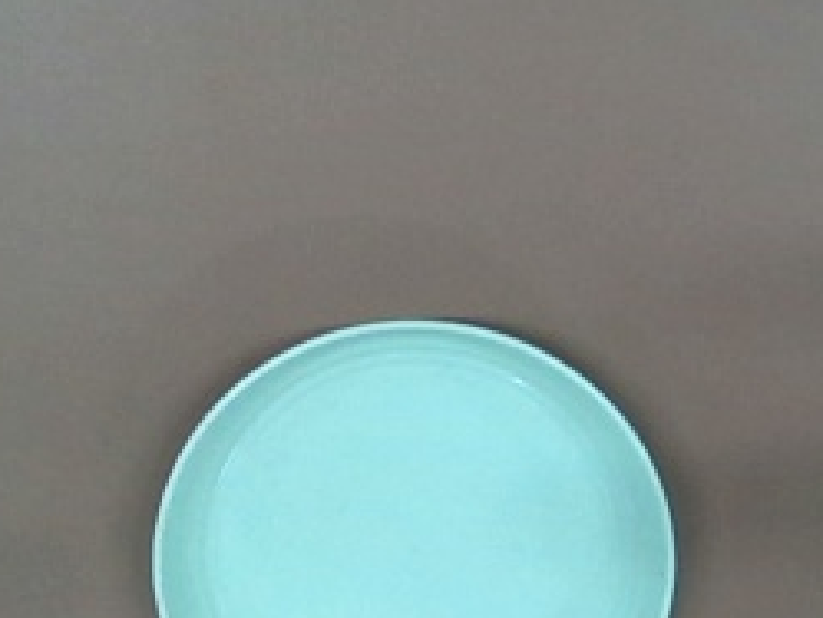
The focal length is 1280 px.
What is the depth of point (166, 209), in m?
0.479
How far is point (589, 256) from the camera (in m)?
0.485
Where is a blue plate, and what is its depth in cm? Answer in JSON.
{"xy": [418, 523], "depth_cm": 50.8}
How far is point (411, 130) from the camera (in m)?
0.474
